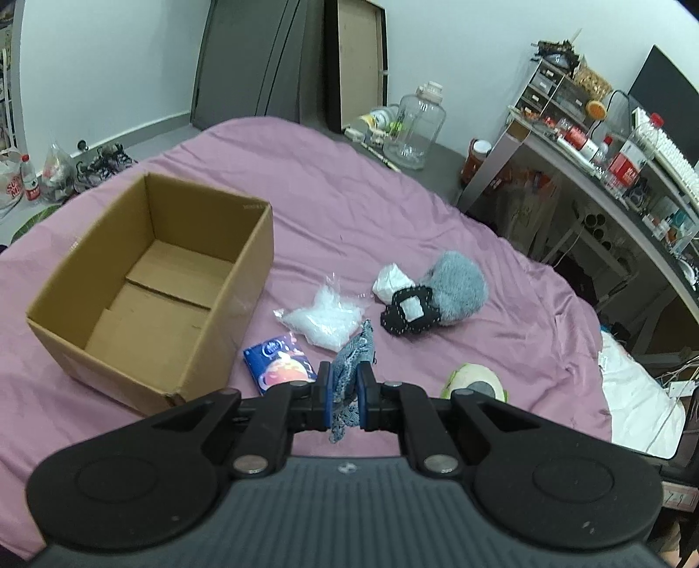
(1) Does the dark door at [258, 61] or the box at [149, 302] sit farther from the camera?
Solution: the dark door
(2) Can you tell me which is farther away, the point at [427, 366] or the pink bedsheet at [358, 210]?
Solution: the pink bedsheet at [358, 210]
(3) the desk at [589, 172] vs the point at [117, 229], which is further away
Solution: the desk at [589, 172]
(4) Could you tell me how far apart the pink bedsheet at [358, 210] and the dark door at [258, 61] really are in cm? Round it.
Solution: approximately 109cm
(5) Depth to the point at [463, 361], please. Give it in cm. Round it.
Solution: approximately 36cm
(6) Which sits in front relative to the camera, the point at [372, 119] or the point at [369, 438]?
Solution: the point at [369, 438]
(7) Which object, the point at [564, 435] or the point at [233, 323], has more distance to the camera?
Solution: the point at [233, 323]
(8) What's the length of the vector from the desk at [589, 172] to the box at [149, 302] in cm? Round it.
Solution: approximately 73cm
